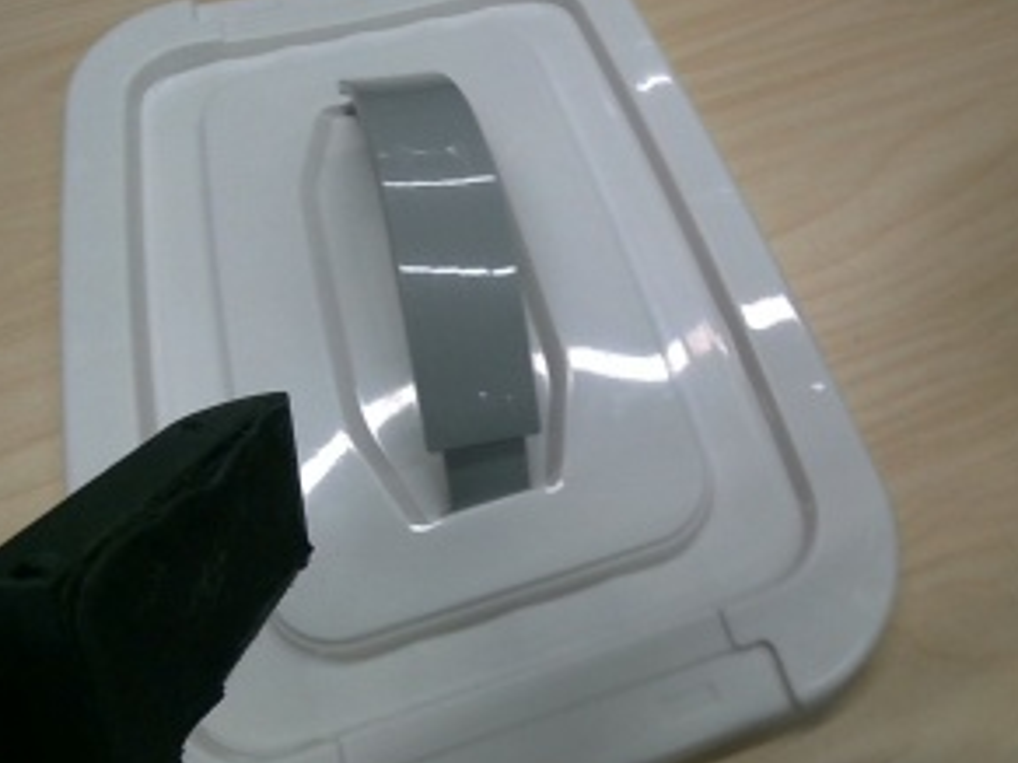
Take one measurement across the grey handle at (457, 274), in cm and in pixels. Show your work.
Physical size: about 9.5 cm
Endpoints: (416, 79), (504, 490)
Size in the image = sqrt((504 - 416)^2 + (490 - 79)^2) = 420 px
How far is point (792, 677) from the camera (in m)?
0.147
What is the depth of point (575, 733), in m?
0.144
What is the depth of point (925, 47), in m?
0.246
